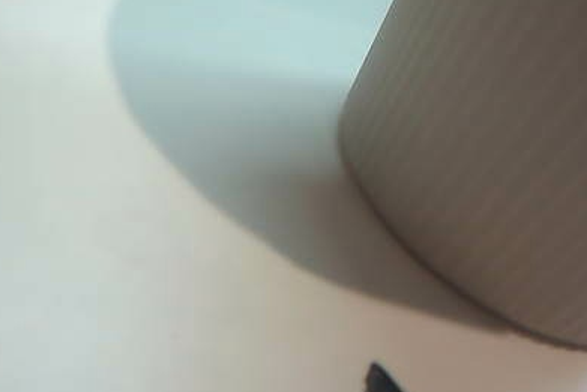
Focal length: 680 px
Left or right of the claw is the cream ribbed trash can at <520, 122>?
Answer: Right
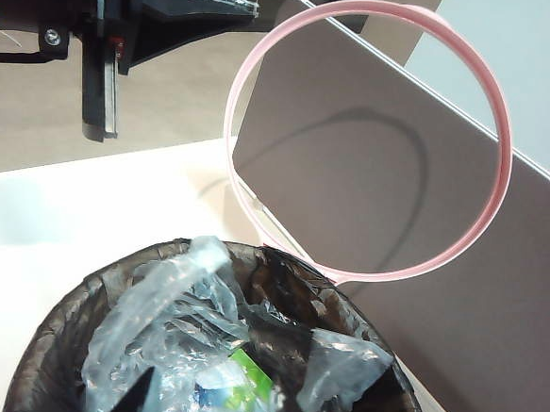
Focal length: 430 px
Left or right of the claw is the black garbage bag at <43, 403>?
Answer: Left
